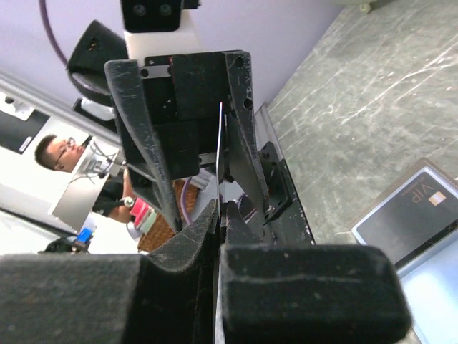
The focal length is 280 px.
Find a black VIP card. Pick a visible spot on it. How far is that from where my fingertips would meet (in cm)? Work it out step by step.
Where the fingertips would meet: at (228, 201), depth ~ 14.9 cm
Black VIP card: at (417, 215), depth ~ 24.8 cm
Forward = object depth - fingertip depth = 24.8 - 14.9 = 9.9 cm
Right of the fingertips ~ 16.6 cm
Down from the fingertips ~ 2.3 cm
Total distance = sqrt(forward**2 + right**2 + down**2) = sqrt(9.9**2 + 16.6**2 + 2.3**2) = 19.5 cm
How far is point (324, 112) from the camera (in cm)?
48.9
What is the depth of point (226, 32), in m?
0.653
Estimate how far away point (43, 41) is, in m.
0.635
